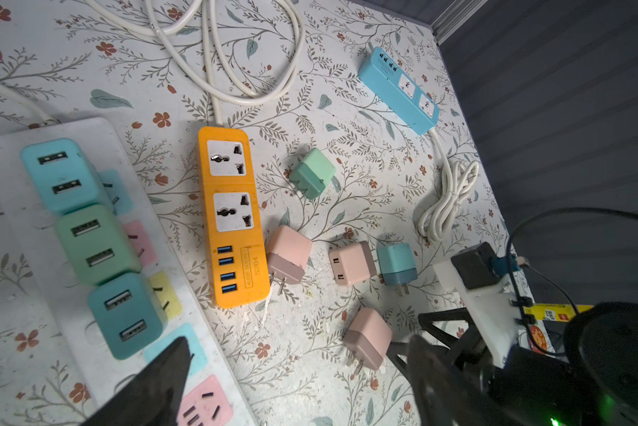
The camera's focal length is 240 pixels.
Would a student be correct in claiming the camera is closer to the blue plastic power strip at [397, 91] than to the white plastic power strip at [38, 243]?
no

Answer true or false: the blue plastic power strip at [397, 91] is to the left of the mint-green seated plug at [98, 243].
false

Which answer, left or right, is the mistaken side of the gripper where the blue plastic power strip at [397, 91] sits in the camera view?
left

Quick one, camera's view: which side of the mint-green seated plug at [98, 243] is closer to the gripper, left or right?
right

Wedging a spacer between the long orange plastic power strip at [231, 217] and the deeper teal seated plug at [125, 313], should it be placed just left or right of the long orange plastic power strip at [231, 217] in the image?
left

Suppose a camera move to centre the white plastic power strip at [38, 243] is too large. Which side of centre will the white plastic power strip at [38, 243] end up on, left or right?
right

